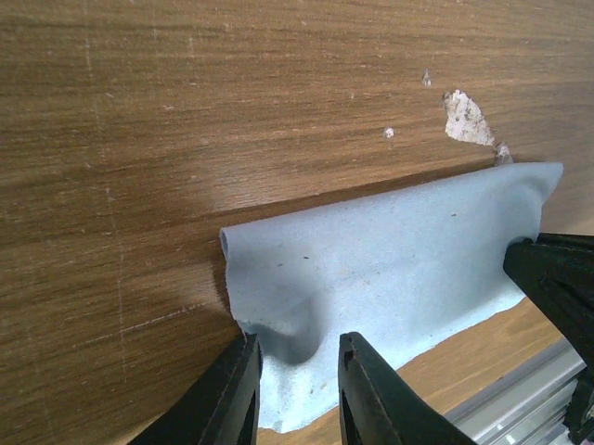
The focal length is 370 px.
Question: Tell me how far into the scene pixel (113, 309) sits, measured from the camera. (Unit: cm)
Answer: ~7.4 centimeters

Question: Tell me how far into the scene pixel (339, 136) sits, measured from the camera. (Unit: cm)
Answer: ~8.8 centimeters

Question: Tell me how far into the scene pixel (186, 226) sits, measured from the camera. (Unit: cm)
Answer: ~7.7 centimeters

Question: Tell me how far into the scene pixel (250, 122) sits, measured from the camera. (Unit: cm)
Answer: ~7.6 centimeters

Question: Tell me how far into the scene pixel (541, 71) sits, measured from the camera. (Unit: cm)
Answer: ~12.0 centimeters

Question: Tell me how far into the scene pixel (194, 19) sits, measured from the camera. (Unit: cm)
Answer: ~6.5 centimeters

